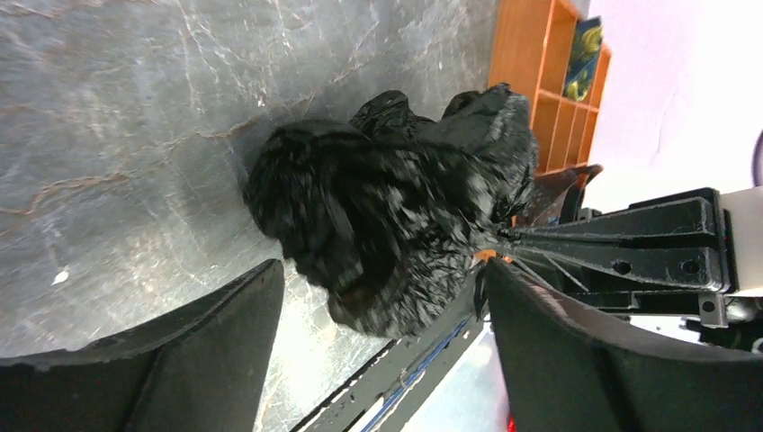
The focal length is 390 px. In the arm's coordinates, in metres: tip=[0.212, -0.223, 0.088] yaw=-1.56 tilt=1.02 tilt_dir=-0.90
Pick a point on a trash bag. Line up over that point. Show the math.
Trash bag: at (385, 193)
Spot straight below the gripper: (319, 244)
Offset right in the picture ≈ 0.017 m
Offset up in the picture ≈ 0.023 m
Picture right, in the arm's axes = (cos(yaw), sin(yaw)) = (cos(-1.56), sin(-1.56)) = (0.011, -1.000)
Picture up, in the arm's axes = (-sin(yaw), cos(yaw)) = (1.000, 0.011)
Move = offset right · picture right + offset up · picture up = 0.017 · (0.011, -1.000) + 0.023 · (1.000, 0.011) = (0.023, -0.017) m
Target = tip + move = (0.212, -0.223) + (0.023, -0.017) = (0.235, -0.240) m
Length of the move = √(0.023² + (-0.017)²) = 0.029 m
Lined up already (within 0.02 m)? 0.029 ≥ 0.02, so no
